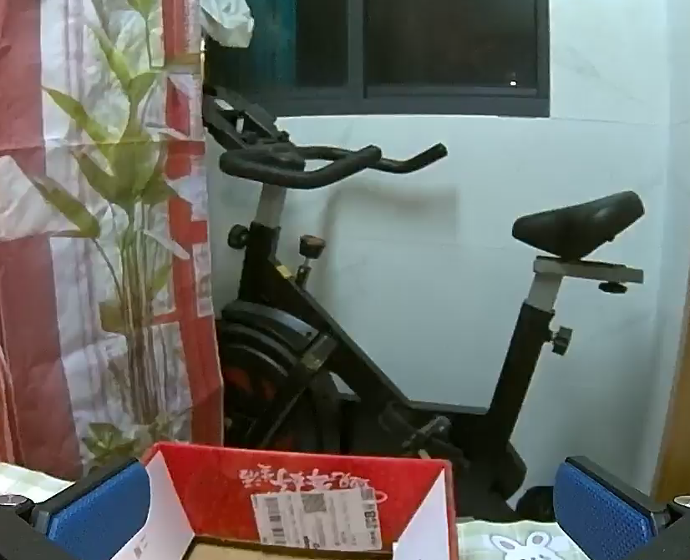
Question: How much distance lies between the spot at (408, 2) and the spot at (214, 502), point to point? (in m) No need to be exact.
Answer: Approximately 1.37 m

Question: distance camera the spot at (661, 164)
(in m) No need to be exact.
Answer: Approximately 1.23 m

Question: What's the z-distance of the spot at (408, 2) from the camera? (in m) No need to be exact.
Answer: Approximately 1.54 m

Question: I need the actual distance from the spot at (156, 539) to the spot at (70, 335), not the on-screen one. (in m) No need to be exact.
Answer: Approximately 0.49 m

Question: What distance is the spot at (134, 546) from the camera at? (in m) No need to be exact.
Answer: Approximately 0.52 m

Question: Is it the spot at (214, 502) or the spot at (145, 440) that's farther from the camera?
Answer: The spot at (145, 440)

